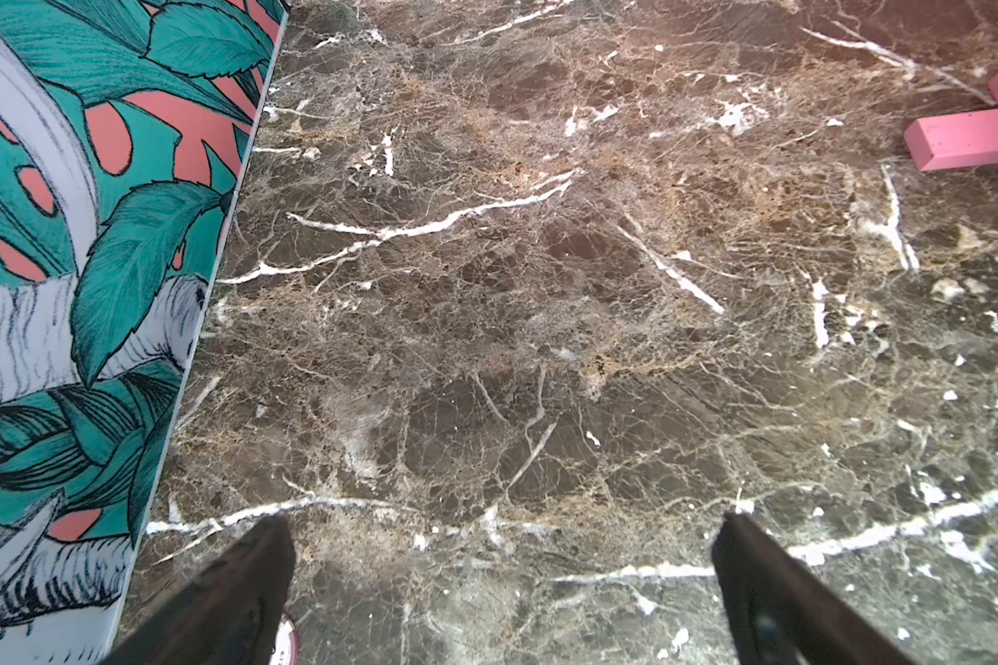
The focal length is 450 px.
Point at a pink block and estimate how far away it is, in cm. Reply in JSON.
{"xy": [980, 137], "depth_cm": 27.4}
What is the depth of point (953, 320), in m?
0.253
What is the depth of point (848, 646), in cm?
6.1
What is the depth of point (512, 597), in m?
0.240
